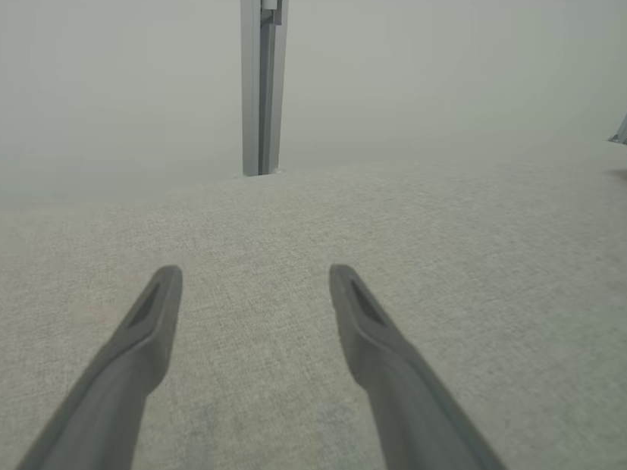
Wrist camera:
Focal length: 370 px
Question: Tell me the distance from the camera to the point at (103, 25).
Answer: It's about 43.9 cm away.

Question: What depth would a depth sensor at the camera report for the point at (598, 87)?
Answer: Roughly 92.4 cm from the viewpoint.

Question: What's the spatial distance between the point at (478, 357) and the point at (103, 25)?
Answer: Close to 53.4 cm.

